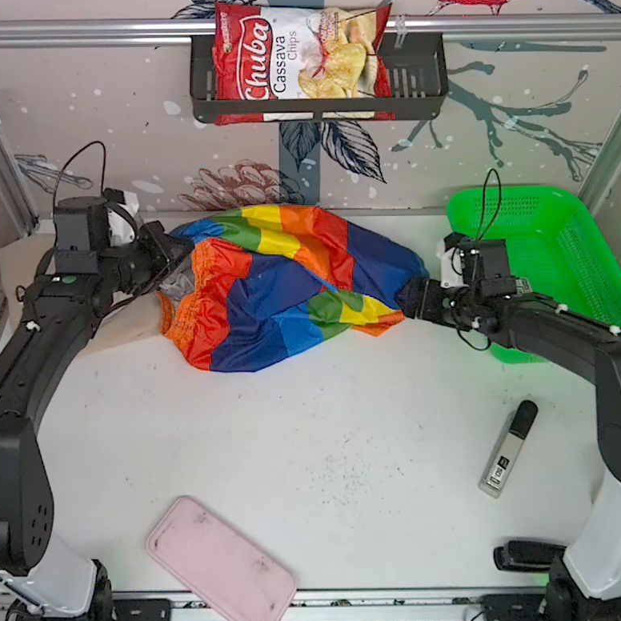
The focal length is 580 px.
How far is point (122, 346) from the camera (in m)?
1.033
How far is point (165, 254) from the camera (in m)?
0.765
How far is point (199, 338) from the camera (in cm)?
97.0
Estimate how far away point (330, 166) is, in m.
1.217
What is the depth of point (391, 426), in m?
0.931
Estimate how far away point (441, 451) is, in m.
0.902
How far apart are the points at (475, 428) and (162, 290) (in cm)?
59.5
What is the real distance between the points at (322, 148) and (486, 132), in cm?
32.6
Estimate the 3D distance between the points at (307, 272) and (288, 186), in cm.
34.1
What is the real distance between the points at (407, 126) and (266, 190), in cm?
32.5
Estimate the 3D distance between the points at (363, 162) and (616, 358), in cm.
76.5
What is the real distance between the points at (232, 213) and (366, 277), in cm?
25.7
